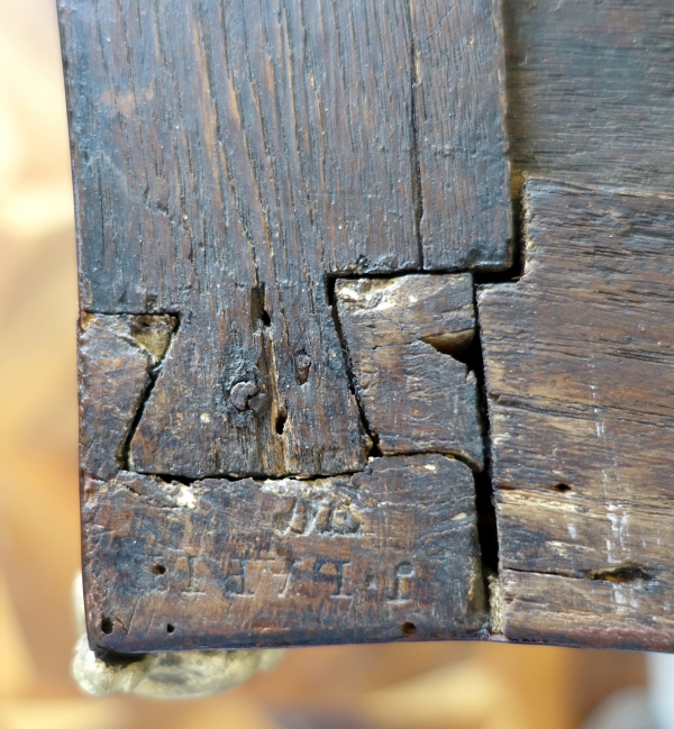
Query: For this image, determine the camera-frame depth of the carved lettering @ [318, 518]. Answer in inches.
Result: Close to 3.5 in.
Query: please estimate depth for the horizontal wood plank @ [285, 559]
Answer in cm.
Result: Around 8.8 cm.
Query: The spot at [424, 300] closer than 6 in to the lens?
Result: Yes
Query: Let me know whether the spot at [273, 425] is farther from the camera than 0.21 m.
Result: No
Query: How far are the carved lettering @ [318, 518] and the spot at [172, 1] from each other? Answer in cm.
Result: Looks like 6.4 cm.
